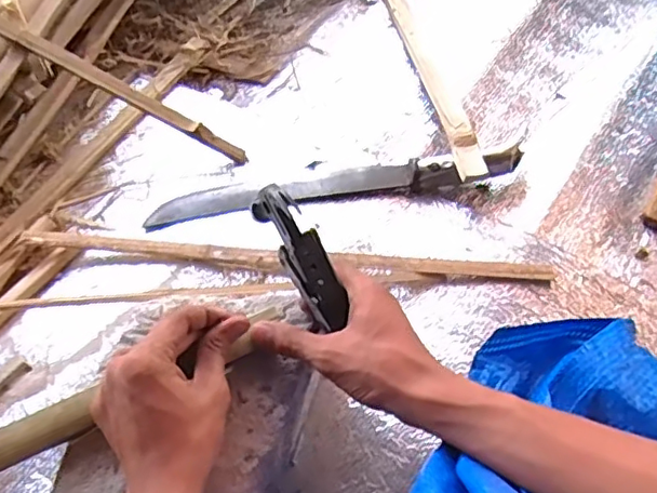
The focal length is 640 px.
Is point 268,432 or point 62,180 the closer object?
point 268,432

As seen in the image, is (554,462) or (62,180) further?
(62,180)

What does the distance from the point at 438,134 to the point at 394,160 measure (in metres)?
0.06

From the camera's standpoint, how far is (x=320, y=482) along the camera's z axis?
1.655 ft

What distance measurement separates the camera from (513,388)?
437 mm

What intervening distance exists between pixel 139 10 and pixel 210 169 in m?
0.28

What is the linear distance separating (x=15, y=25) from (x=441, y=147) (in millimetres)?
461

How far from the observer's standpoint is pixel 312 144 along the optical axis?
69.3cm

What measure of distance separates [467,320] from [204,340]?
246mm

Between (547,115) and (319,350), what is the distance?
0.44 m

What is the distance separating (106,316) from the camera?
595 mm

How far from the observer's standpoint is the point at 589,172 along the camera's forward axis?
0.65 metres

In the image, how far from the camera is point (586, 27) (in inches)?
30.90

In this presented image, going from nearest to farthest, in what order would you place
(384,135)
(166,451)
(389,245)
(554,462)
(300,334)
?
1. (554,462)
2. (166,451)
3. (300,334)
4. (389,245)
5. (384,135)

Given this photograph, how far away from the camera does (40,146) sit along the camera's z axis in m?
0.73

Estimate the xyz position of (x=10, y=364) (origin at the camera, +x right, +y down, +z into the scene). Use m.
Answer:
(-0.288, 0.107, 0.578)

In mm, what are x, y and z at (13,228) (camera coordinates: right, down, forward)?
(-328, -19, 665)

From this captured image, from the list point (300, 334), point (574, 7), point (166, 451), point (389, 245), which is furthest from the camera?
point (574, 7)

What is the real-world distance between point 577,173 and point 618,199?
1.87 inches

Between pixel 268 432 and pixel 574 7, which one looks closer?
pixel 268 432

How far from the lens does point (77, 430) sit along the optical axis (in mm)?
424

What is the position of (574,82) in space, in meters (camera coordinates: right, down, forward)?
(0.283, -0.189, 0.736)

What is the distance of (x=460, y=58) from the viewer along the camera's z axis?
2.387 feet
